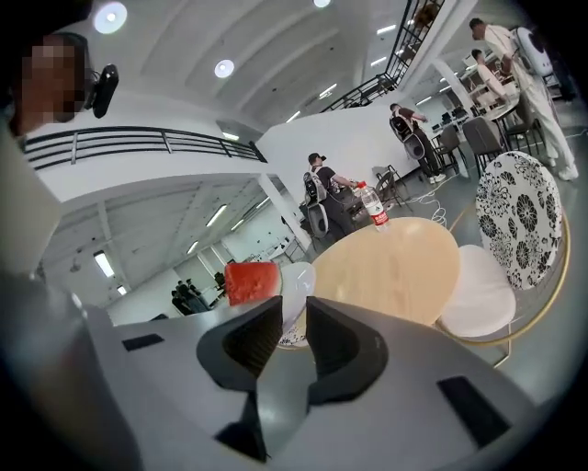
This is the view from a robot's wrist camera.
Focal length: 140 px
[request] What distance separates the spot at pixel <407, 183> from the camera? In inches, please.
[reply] 102.9
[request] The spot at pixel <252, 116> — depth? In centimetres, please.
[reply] 509.3
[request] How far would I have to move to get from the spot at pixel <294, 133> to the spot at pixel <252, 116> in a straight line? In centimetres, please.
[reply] 347.9
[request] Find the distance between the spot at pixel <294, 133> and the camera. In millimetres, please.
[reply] 3460
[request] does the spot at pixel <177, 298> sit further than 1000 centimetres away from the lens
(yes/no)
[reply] no
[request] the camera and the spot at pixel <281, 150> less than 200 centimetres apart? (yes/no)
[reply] no
